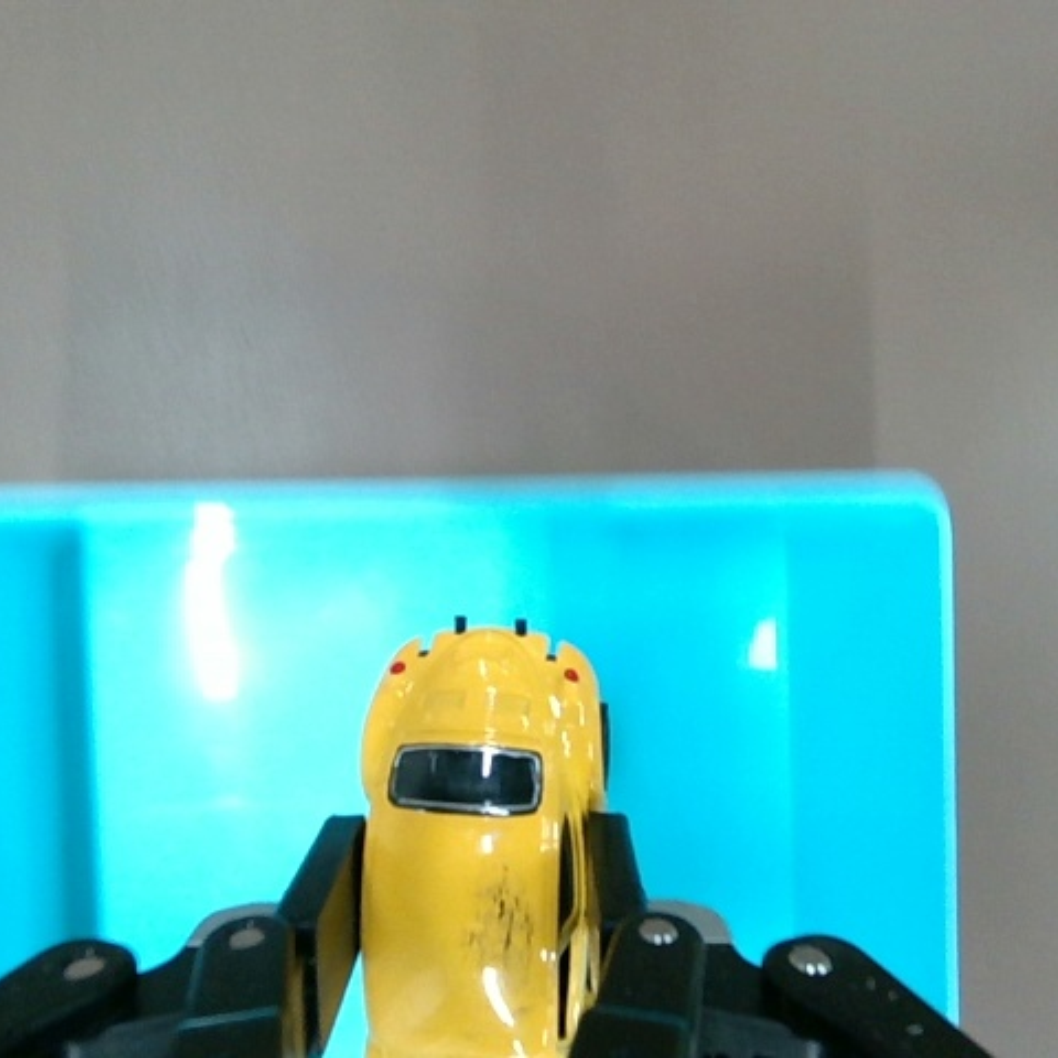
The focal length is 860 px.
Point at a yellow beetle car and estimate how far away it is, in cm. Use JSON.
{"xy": [483, 732], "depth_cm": 14.7}
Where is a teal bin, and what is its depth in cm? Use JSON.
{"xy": [115, 682], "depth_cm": 33.0}
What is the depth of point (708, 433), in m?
0.37
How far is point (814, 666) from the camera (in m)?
0.35
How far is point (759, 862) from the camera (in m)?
0.37
